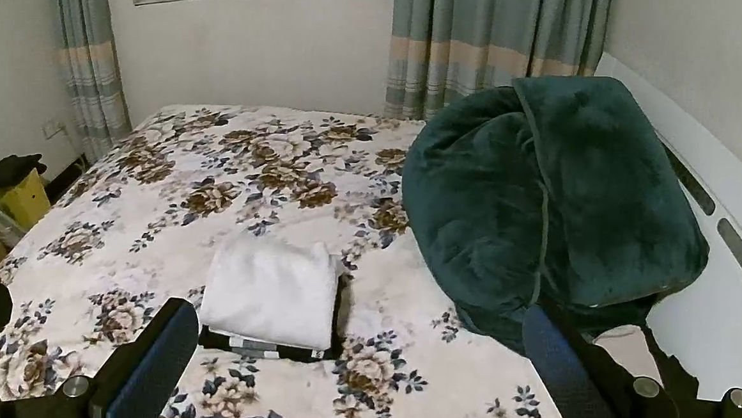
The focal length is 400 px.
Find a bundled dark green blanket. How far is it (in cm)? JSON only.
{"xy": [541, 188], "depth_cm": 93.0}
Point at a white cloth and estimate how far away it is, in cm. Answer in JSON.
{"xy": [271, 289], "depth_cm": 73.1}
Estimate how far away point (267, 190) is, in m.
1.21
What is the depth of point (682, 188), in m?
0.81
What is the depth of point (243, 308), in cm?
70.6
